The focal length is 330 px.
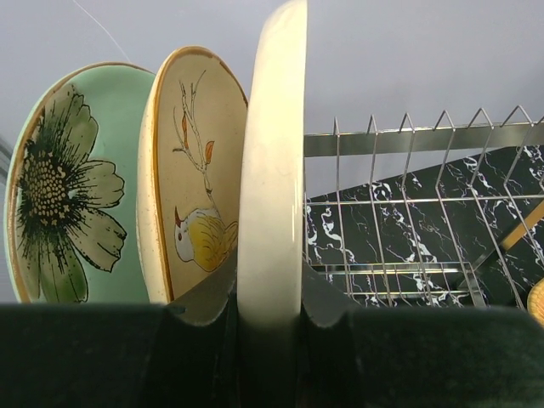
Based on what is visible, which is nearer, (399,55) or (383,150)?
(383,150)

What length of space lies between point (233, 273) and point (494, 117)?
734mm

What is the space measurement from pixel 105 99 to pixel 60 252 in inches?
3.23

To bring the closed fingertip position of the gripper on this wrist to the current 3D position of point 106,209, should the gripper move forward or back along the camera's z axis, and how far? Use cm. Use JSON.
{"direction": "forward", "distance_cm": 2.3}

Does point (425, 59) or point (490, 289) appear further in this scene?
point (490, 289)

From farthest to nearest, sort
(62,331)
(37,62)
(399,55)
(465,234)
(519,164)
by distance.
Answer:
(519,164)
(465,234)
(399,55)
(37,62)
(62,331)

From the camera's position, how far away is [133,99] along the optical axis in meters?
0.19

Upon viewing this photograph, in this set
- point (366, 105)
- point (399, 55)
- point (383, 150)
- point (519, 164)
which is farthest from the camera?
point (519, 164)

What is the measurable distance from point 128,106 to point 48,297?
0.11 metres

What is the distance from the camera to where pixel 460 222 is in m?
0.64

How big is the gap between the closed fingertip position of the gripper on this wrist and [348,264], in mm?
487

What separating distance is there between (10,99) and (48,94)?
34.6 cm

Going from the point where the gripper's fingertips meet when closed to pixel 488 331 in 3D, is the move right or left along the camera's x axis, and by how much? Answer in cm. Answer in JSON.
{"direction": "right", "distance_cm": 2.3}

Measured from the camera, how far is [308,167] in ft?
2.10

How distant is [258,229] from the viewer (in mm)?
77

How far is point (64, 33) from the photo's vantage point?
34.8cm

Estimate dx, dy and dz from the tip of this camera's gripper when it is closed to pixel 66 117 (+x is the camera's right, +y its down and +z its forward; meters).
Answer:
(-0.092, -0.060, 0.000)

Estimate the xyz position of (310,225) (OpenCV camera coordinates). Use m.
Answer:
(0.076, 0.038, 0.676)

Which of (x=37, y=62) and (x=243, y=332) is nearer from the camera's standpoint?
(x=243, y=332)

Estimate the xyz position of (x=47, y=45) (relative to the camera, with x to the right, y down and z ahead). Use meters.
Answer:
(-0.244, -0.174, 0.353)

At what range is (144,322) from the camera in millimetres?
36

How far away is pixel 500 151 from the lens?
28.75 inches

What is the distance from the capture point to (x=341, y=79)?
0.48 m

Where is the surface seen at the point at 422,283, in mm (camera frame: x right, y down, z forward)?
(263, 135, 582)

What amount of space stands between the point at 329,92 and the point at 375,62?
0.249 feet

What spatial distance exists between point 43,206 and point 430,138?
0.29 m

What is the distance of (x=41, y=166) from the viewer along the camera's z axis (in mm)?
134
